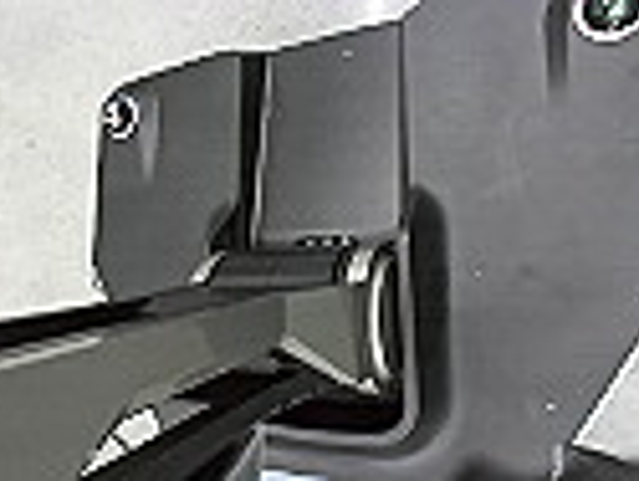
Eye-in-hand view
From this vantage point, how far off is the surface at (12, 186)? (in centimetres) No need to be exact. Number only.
113
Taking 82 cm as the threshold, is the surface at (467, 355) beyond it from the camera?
nope
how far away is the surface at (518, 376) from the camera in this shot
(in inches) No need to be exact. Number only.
14
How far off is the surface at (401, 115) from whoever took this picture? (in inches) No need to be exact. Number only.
18
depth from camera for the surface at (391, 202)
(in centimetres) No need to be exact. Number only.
45
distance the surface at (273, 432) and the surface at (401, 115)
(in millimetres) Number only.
327
